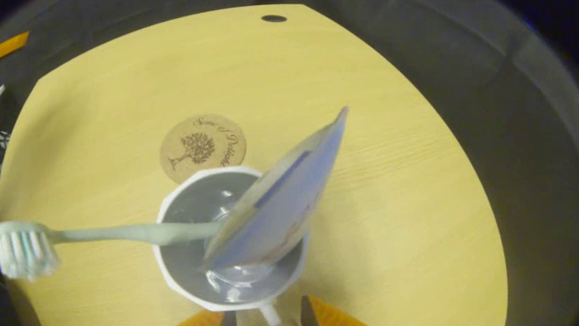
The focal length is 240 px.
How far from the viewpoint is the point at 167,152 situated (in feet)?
0.76

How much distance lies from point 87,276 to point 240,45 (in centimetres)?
42.0

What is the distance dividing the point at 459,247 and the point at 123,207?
15.53 inches

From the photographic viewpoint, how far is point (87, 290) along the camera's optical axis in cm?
14.2

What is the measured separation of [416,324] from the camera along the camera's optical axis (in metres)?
0.17

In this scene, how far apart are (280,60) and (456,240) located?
0.36 m

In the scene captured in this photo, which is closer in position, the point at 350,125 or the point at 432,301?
the point at 432,301

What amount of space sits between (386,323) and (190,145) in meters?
0.30

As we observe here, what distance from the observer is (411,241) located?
0.22 m

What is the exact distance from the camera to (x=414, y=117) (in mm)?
318

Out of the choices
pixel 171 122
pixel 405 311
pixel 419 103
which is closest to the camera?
pixel 405 311

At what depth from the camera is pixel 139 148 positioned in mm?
231

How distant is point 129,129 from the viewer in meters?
0.24

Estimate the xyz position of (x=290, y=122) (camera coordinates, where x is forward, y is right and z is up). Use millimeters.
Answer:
(265, 2, 52)

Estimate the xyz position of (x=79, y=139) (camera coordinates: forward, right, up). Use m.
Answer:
(0.232, -0.283, 0.064)

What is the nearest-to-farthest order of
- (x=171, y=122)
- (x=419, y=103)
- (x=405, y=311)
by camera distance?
1. (x=405, y=311)
2. (x=171, y=122)
3. (x=419, y=103)

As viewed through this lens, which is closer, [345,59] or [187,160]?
[187,160]

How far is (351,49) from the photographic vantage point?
376mm

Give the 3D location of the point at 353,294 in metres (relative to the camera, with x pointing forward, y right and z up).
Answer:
(0.186, 0.066, -0.135)

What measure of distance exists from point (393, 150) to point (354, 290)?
188 millimetres

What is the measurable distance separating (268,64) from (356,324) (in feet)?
1.15

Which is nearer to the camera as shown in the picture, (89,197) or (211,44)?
(89,197)

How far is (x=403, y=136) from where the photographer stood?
0.29 metres
